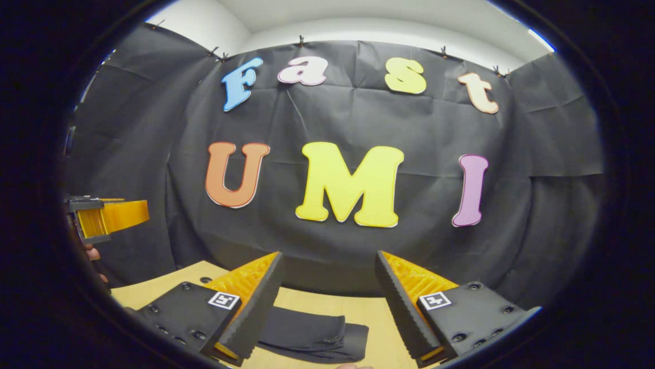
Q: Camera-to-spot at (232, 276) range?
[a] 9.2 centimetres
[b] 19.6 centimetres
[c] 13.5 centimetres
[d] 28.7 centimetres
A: a
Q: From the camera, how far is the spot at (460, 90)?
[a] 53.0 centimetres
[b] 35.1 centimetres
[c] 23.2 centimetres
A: a
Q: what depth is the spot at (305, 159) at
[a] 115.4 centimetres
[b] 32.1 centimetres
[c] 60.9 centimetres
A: c
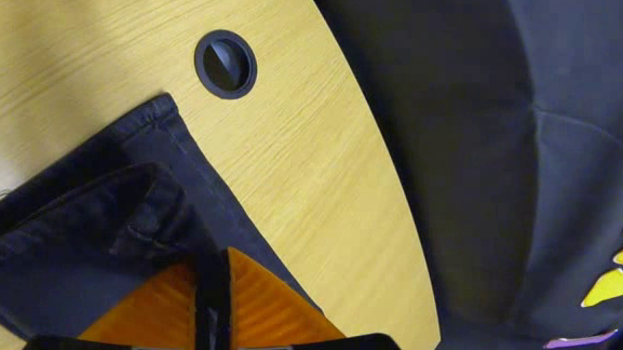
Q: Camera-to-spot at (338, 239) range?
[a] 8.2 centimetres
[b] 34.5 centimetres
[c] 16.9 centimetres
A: b
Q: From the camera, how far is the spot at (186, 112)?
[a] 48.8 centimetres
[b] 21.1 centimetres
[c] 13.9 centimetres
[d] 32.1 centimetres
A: b
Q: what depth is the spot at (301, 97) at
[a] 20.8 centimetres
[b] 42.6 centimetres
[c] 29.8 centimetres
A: c
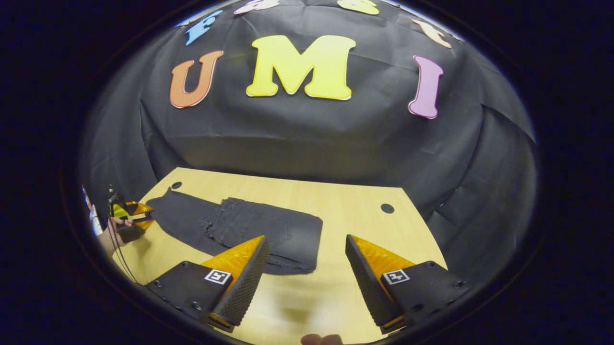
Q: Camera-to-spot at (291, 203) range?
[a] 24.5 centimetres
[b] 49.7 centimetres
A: b
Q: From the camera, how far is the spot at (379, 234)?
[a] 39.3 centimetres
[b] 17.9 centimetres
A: a
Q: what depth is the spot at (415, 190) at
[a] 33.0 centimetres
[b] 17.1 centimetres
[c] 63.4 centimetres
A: c
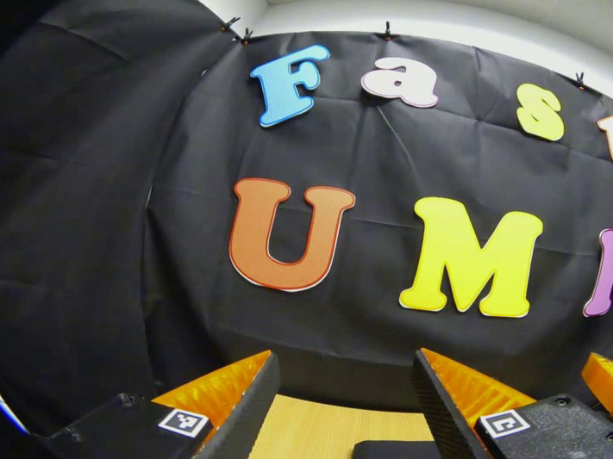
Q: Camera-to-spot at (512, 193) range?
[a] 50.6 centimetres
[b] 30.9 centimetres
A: a
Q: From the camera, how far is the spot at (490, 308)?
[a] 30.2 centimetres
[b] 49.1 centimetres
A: b
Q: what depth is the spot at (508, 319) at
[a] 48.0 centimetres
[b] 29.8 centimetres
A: a
